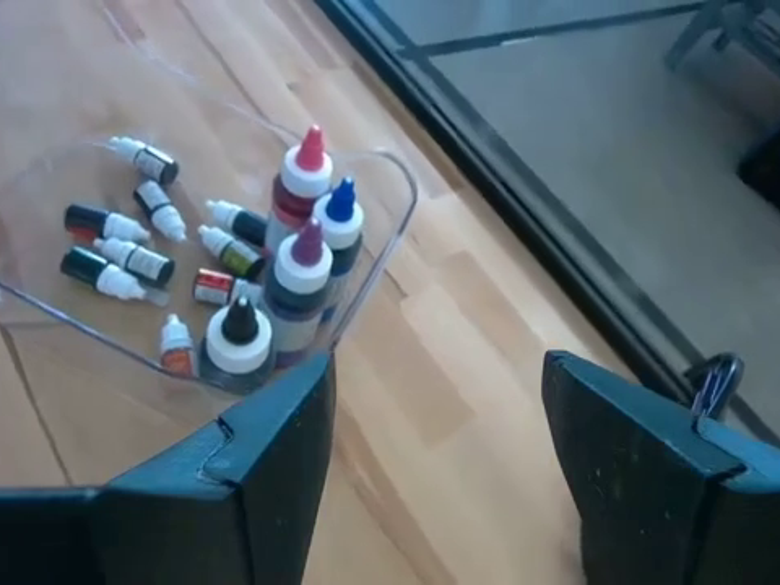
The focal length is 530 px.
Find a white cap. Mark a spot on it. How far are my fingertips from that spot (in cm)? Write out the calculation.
Where the fingertips would meet: pixel (453, 381), depth ≈ 10.9 cm
White cap: pixel (168, 221), depth ≈ 34.5 cm
Forward = object depth - fingertip depth = 34.5 - 10.9 = 23.6 cm
Right of the fingertips ≈ -16.4 cm
Down from the fingertips ≈ -6.4 cm
Distance = √(forward² + right² + down²) = √(23.6² + (-16.4)² + (-6.4)²) = 29.4 cm
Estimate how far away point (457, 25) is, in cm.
237.4
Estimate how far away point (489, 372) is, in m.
0.375
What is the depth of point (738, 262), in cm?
204.9
